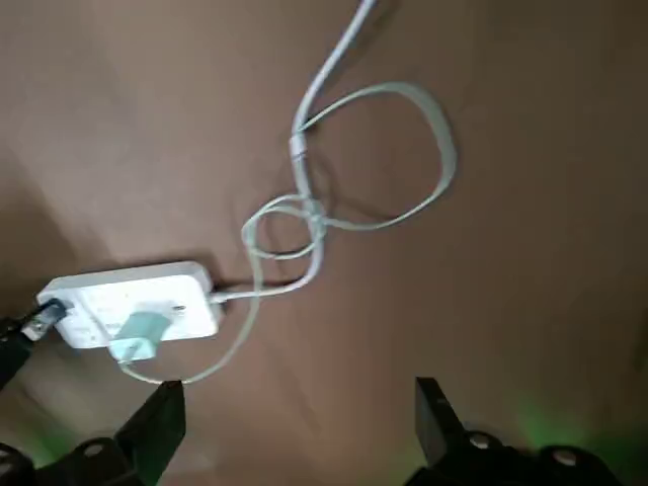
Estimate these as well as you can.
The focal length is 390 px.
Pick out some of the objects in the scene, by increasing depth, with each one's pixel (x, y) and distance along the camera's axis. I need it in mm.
- white cable: [301, 204]; 384 mm
- light green charger: [139, 338]; 389 mm
- white power strip: [99, 305]; 418 mm

